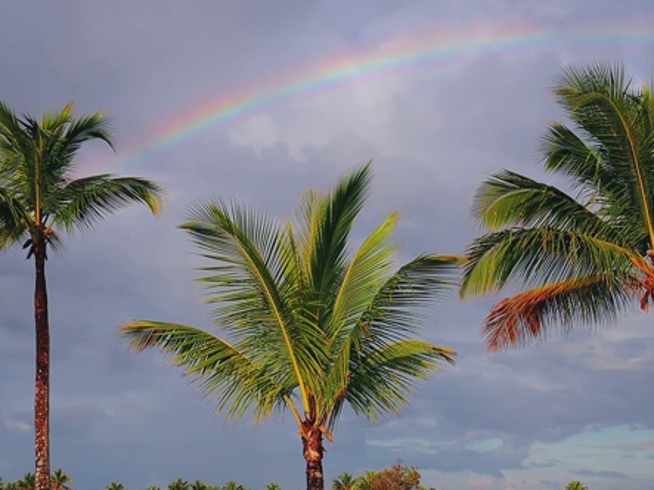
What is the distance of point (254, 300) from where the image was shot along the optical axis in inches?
724

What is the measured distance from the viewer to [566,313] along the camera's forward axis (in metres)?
21.9

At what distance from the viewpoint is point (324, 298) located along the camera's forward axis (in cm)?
1862

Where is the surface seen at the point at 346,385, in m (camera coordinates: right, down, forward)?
(0.34, 2.51, 18.21)

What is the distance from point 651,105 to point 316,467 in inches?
419

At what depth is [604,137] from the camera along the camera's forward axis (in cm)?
2137

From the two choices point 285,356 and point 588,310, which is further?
point 588,310

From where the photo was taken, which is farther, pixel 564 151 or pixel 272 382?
pixel 564 151

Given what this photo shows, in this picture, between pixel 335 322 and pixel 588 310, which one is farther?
pixel 588 310

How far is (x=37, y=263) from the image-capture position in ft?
78.1

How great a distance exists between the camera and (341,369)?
17.8 meters

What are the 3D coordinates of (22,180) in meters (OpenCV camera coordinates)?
(-7.12, -1.50, 23.99)

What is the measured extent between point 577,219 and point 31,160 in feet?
41.1

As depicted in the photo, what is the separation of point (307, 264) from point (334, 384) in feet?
7.33

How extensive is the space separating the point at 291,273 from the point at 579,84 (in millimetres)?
7545

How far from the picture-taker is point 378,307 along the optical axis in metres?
18.4

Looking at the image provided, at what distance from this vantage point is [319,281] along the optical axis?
61.0 ft

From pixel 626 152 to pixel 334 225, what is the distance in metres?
6.85

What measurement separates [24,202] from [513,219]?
37.1 ft

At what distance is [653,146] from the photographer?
21.3 metres

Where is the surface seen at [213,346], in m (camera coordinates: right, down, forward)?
(-2.09, 1.86, 18.81)
